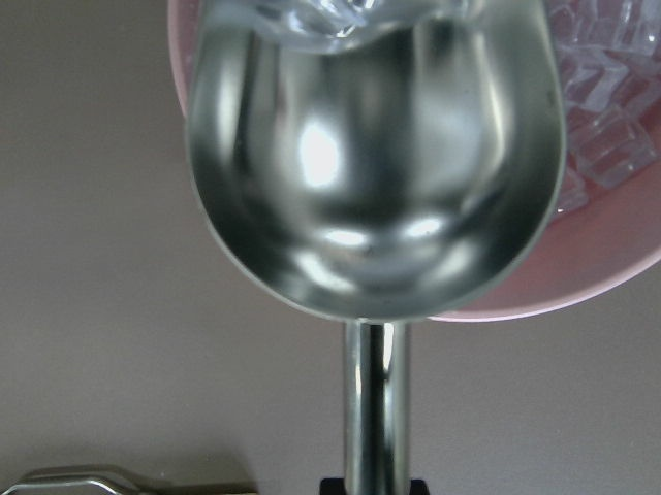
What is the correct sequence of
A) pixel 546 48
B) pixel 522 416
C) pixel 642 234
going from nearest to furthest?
1. pixel 546 48
2. pixel 642 234
3. pixel 522 416

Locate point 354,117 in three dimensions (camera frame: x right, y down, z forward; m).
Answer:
(0.007, -0.037, 0.138)

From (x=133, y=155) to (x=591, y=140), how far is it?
0.223m

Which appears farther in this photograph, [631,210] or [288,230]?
[631,210]

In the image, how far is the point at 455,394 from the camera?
26.0 cm

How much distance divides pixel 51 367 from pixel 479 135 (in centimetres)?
27.1

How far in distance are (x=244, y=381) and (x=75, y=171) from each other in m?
0.150

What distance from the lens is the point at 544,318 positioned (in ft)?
0.827

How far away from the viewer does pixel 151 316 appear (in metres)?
0.270

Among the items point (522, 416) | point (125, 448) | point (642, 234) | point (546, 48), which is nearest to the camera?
point (546, 48)

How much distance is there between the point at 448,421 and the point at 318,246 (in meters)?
0.176

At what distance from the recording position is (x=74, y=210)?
0.268 meters

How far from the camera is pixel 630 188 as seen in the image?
7.07 inches

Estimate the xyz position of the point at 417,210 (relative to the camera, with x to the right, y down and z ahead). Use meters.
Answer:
(0.024, -0.010, 0.132)

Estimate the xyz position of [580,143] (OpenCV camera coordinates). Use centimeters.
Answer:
(9.9, -4.1, 18.9)

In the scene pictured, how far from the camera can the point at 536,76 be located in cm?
12.4

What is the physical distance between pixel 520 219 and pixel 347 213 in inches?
1.79

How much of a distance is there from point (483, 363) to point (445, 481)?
0.231ft

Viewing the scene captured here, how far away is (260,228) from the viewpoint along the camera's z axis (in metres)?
0.129

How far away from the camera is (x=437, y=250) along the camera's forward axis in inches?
5.05

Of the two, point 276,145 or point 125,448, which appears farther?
point 125,448

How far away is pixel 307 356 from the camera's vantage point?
0.265m

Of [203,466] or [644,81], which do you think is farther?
[203,466]
